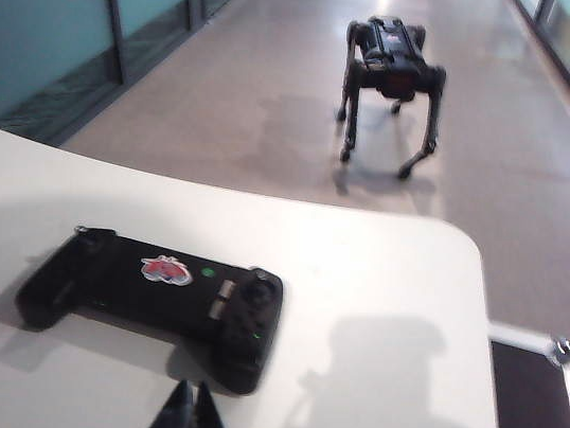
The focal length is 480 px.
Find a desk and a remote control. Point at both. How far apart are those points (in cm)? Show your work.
Desk: at (369, 299), depth ≈ 45.3 cm
Remote control: at (158, 291), depth ≈ 41.7 cm
Gap in the image plane ≈ 19.3 cm
Depth gap = 45.3 - 41.7 = 3.6 cm
Distance = √(gap in the image plane² + depth gap²) = √(19.3² + 3.6²) = 19.6 cm
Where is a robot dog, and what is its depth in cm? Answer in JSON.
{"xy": [390, 79], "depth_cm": 161.9}
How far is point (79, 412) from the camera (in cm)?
35.9
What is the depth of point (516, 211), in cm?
170.2
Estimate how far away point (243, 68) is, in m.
2.73
